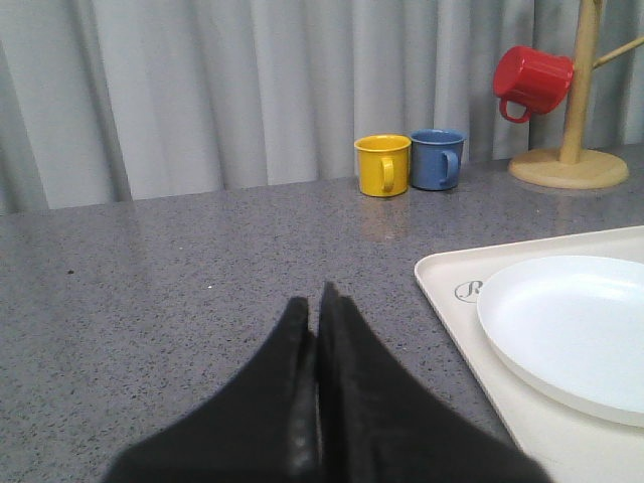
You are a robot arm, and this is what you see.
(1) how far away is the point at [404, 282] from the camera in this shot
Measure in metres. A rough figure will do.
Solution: 0.47 metres
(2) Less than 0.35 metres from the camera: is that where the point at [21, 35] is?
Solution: no
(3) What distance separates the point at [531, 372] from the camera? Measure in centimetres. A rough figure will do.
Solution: 32 centimetres
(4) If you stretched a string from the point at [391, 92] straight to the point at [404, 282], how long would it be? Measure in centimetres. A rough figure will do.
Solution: 36 centimetres
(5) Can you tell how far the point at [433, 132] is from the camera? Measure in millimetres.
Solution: 702 millimetres
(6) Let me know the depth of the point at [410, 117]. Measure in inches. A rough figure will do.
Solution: 30 inches
